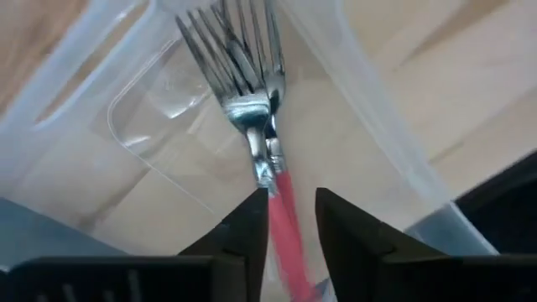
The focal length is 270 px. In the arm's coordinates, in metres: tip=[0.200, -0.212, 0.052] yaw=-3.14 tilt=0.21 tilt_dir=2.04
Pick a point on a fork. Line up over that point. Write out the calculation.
Fork: pixel (230, 72)
Going straight down, the gripper lands at: (279, 138)
Gap right in the picture ≈ -0.025 m
Gap up in the picture ≈ 0.038 m
Picture right, in the arm's axes = (cos(yaw), sin(yaw)) = (cos(-3.14), sin(-3.14)) = (-1.000, -0.002)
Picture up, in the arm's axes = (-sin(yaw), cos(yaw)) = (0.002, -1.000)
Move = gap right · picture right + gap up · picture up = -0.025 · (-1.000, -0.002) + 0.038 · (0.002, -1.000) = (0.025, -0.038) m
New position = tip + move = (0.200, -0.212) + (0.025, -0.038) = (0.225, -0.250) m
Distance to move = √(0.025² + (-0.038)²) = 0.045 m
Lined up before the move (within 0.02 m)? 0.045 ≥ 0.02, so no
